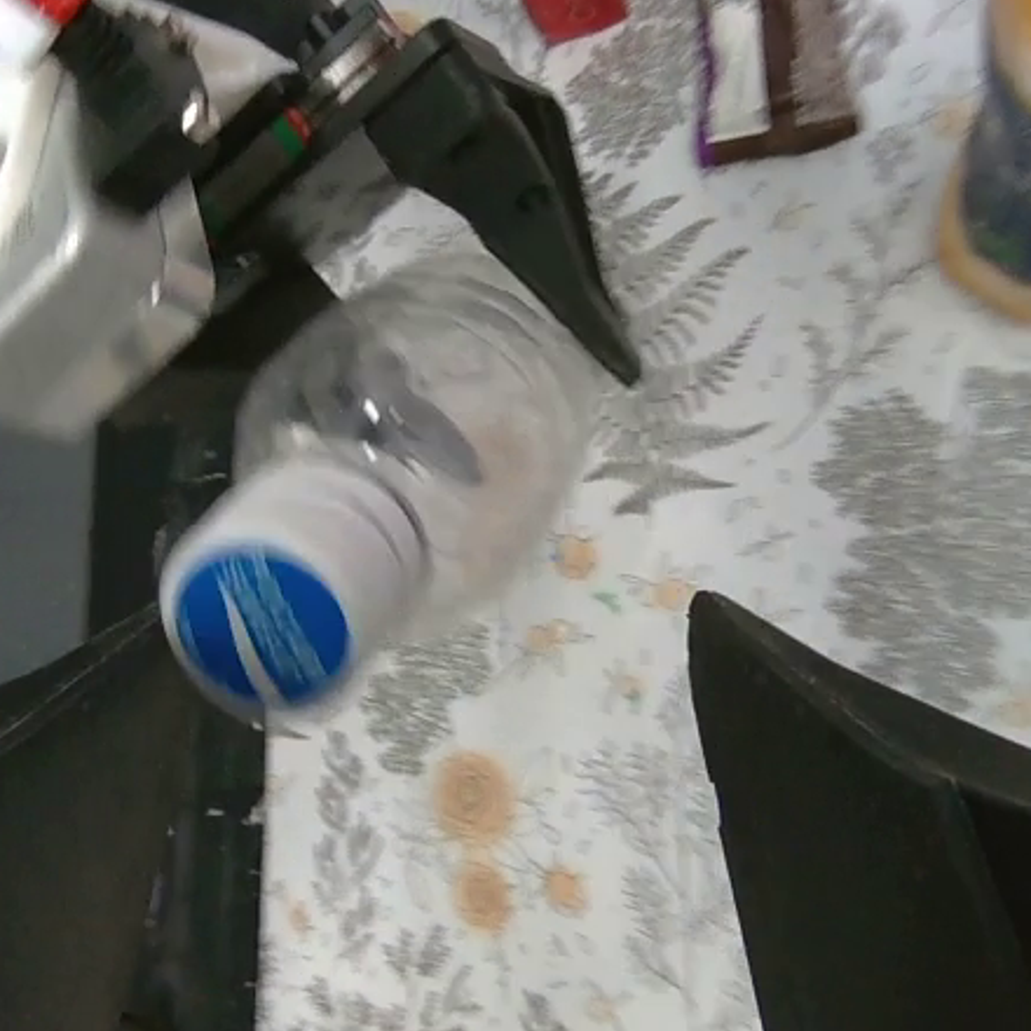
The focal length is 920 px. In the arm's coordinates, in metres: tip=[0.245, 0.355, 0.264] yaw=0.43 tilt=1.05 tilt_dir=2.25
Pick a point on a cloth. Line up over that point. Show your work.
Cloth: at (950, 493)
Where the gripper would land: (444, 615)
Gap right in the image ≈ 0.095 m
Gap up in the image ≈ 0.043 m
Image right, in the arm's axes = (cos(yaw), sin(yaw)) = (cos(0.43), sin(0.43)) = (0.909, 0.417)
Image up, in the arm's axes = (-sin(yaw), cos(yaw)) = (-0.417, 0.909)
Move = gap right * image right + gap up * image up = 0.095 * (0.909, 0.417) + 0.043 * (-0.417, 0.909) = (0.068, 0.079) m
Target = tip + move = (0.245, 0.355) + (0.068, 0.079) = (0.313, 0.434) m
Length of the move = sqrt(0.068^2 + 0.079^2) = 0.104 m
Lined up before the move (within 0.02 m)? 0.104 >= 0.02, so no
